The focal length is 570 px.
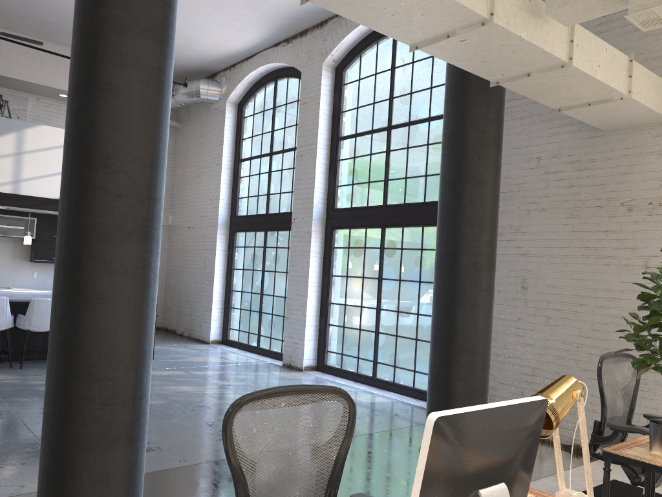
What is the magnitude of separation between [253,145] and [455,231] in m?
6.84

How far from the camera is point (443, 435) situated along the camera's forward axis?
4.30ft

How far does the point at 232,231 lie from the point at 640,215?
7695 mm

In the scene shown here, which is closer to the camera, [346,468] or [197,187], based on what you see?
[346,468]

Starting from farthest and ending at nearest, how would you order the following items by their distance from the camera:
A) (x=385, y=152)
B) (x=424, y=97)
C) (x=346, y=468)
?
(x=385, y=152) → (x=424, y=97) → (x=346, y=468)

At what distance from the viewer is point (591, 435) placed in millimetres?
3654

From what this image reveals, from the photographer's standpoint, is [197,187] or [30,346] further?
[197,187]

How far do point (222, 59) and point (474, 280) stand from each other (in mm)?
7918

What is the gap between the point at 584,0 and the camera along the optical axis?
315cm

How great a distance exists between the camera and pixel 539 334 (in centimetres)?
574

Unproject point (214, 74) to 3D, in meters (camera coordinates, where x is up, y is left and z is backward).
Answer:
(3.73, 2.38, -11.67)

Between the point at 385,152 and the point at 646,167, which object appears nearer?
the point at 646,167

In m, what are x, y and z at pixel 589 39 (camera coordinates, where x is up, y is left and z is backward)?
(1.51, -1.79, -3.97)

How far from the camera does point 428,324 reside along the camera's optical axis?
728cm

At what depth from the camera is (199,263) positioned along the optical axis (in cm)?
1163

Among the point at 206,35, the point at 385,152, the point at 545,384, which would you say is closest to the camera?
the point at 545,384

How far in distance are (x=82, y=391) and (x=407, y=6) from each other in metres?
2.64

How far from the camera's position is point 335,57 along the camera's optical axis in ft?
29.0

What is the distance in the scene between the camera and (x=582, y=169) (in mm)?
5508

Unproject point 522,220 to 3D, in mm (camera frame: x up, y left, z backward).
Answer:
(379, -1998, -5975)

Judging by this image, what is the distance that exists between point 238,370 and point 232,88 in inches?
219

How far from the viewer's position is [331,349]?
8731 mm

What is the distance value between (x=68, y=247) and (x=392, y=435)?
370 cm
